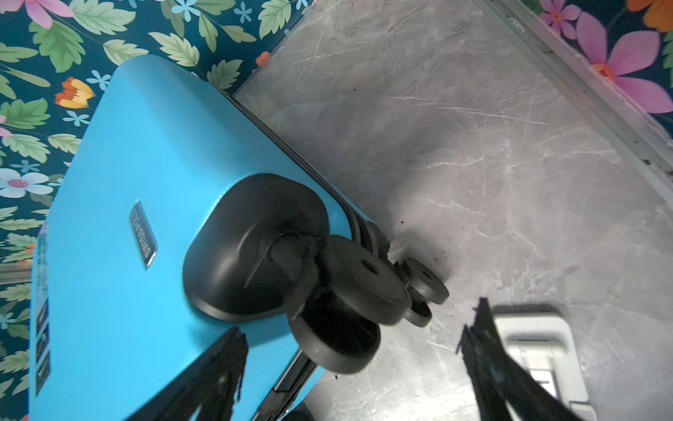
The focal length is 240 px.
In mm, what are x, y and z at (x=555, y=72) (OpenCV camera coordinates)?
(217, -131, 252)

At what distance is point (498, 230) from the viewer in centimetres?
25.7

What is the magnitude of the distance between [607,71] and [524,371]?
0.31 m

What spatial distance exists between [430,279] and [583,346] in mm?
143

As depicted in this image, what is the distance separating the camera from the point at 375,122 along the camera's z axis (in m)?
0.34

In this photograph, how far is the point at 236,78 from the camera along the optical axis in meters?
0.48

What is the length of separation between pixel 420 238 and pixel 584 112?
203 millimetres

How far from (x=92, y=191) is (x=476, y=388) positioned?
0.33 m

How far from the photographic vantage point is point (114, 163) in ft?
0.68

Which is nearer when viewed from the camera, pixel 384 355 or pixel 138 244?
pixel 138 244

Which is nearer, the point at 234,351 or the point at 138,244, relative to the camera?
the point at 234,351

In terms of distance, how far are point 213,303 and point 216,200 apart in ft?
0.16

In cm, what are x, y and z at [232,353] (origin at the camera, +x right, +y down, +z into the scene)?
(-4.1, 4.8, 8.1)

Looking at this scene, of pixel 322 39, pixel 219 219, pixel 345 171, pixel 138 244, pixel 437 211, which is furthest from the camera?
pixel 322 39

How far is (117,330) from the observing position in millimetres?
155

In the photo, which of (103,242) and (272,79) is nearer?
(103,242)

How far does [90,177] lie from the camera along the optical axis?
0.23 m

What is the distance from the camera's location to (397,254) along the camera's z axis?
0.991 feet

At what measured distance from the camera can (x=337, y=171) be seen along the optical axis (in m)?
0.36

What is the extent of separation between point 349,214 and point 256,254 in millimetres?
77

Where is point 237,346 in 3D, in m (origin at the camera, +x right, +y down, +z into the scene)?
(-0.041, 0.048, 0.084)

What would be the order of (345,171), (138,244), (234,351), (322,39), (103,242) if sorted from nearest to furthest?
1. (234,351)
2. (138,244)
3. (103,242)
4. (345,171)
5. (322,39)

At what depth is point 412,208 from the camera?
0.30 m
